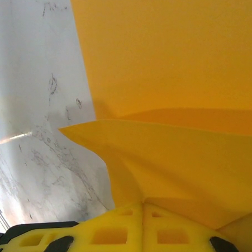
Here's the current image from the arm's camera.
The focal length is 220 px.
[request] What's the distance to the paper at pixel (198, 161) from the camera position?
Options: 0.034 meters | 0.063 meters | 0.115 meters
[reply] 0.063 meters
[request] I need the actual distance from the spot at (110, 125) to the paper at pixel (198, 161), not the on-screen one.
Options: 0.074 meters | 0.039 meters | 0.011 meters | 0.020 meters
[reply] 0.039 meters
[request] Find the depth of the spot at (110, 125).
Options: 0.022 meters | 0.088 meters | 0.044 meters
[reply] 0.088 meters
